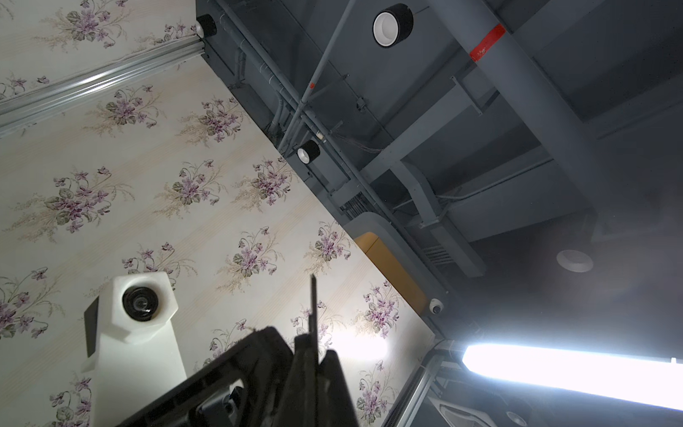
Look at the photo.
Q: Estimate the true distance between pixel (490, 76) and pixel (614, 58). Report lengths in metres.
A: 0.79 metres.
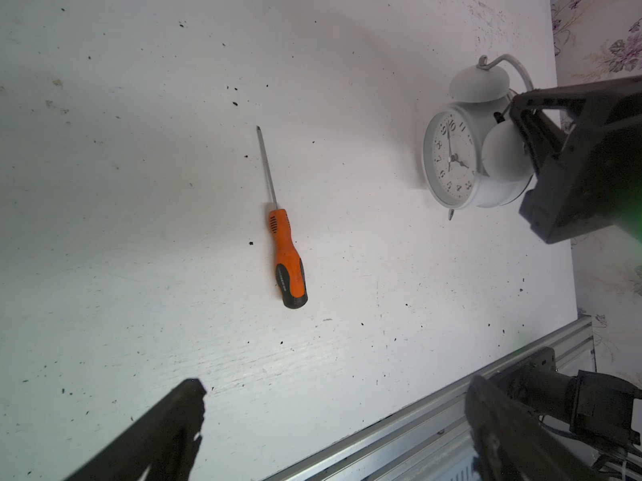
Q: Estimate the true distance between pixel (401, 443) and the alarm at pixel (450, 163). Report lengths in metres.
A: 0.31 metres.
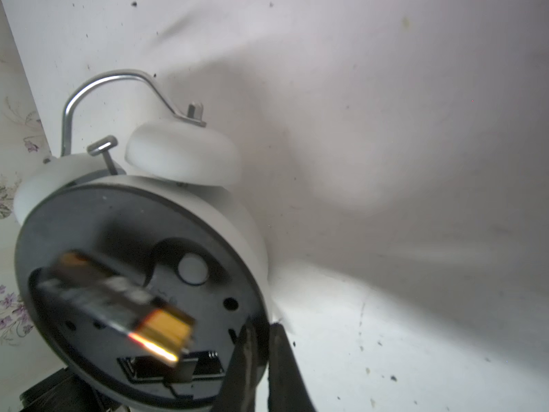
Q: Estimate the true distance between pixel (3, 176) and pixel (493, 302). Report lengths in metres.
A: 0.67 metres.
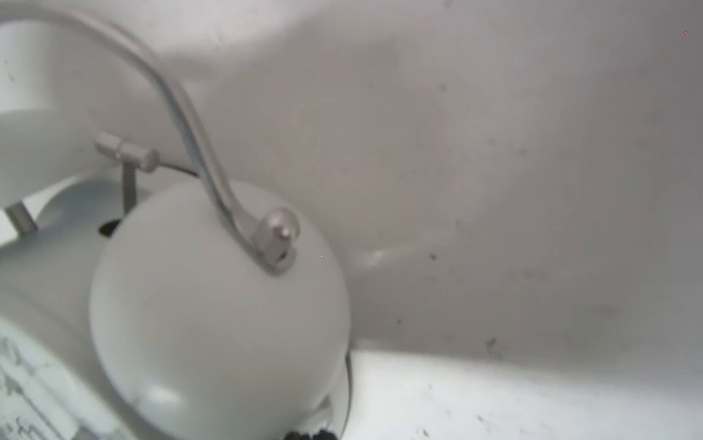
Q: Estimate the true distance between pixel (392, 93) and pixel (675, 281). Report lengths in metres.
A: 0.06 metres.
